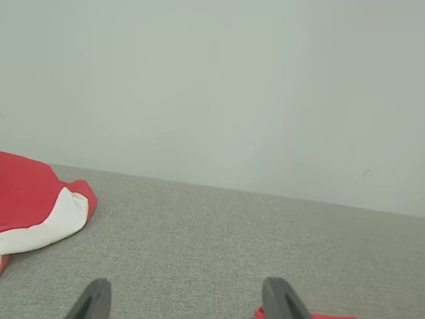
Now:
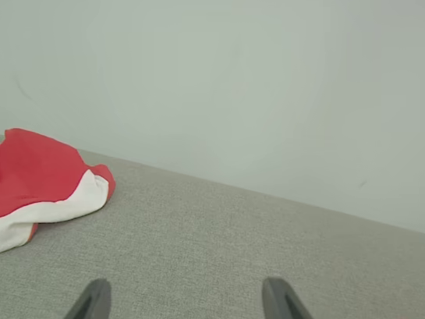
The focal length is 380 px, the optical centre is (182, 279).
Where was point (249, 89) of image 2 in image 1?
[235, 83]
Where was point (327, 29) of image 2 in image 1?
[312, 11]
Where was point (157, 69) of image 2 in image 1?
[134, 71]
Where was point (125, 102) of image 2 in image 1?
[104, 110]
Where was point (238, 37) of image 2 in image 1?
[217, 29]
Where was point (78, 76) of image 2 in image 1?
[51, 88]
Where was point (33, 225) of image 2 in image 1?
[3, 258]
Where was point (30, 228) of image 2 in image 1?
[0, 261]
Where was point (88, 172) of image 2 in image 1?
[64, 190]
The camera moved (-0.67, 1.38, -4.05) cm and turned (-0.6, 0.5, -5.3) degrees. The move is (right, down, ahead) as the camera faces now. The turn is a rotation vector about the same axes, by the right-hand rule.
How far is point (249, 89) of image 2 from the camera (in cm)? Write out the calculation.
Same point in image 1: (235, 83)
Lens distortion: small
With the camera's turn undone = (235, 83) rotated by (0.6, -0.5, 5.3) degrees = (250, 84)
Disparity in y = 84 − 89 = -5 px, too small to triangulate
Estimated depth ≈ 57.3 cm
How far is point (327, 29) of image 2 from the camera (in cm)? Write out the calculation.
Same point in image 1: (312, 11)
Lens distortion: too large to triangulate
Estimated depth ≈ 52.0 cm
